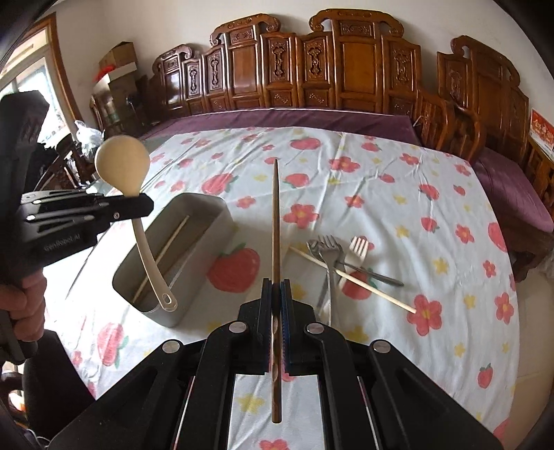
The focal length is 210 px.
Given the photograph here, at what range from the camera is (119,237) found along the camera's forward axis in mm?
390

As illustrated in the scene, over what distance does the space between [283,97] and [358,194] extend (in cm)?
105.3

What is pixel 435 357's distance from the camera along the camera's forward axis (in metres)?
0.168

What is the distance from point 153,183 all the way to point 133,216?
0.451 m

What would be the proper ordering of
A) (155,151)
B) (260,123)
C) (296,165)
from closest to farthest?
(296,165) < (155,151) < (260,123)

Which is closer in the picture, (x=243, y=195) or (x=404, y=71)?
(x=243, y=195)

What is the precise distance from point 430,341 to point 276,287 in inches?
8.83

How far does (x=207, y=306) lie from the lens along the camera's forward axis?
0.867 feet

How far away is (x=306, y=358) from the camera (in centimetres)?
6.9

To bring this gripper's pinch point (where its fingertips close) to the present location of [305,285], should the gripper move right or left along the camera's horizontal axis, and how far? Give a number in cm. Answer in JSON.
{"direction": "right", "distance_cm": 3.7}

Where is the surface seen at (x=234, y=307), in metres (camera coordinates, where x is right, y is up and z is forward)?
(-0.053, -0.095, 0.259)

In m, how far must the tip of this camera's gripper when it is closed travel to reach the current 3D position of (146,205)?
0.132

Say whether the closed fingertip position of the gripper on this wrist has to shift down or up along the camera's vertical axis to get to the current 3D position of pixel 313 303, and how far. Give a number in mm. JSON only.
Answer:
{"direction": "down", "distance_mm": 49}

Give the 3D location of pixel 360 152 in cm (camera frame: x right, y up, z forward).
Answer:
(20.5, 19.5, 46.0)

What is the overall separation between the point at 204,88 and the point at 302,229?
1.500 metres

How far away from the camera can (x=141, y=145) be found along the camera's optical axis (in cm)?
15.2

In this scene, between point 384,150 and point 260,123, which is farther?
point 260,123

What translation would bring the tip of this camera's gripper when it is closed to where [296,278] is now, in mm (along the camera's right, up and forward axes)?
(26, -22, 147)

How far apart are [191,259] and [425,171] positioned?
1.653ft

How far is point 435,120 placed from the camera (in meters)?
0.541

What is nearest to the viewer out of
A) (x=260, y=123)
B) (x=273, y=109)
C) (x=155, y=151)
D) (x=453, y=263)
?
(x=453, y=263)

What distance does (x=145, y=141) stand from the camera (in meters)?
0.856

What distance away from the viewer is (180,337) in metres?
0.237

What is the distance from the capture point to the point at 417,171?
393mm

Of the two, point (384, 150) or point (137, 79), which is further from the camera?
point (137, 79)

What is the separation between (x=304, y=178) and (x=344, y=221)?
13.7cm

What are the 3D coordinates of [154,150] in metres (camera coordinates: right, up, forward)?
(-0.493, 0.339, 0.717)
